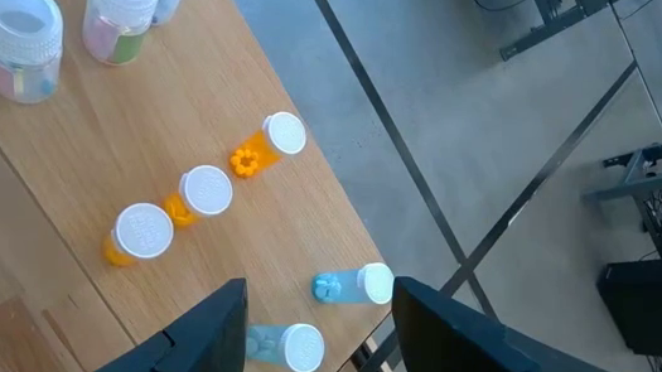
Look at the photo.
the yellow bottle near [275, 143] grip opening: 2.2 cm
gripper opening for the white cap near [144, 227]: 2.5 cm
3D dist the yellow bottle near [275, 143] to the white cap near [144, 227]: 9.1 cm
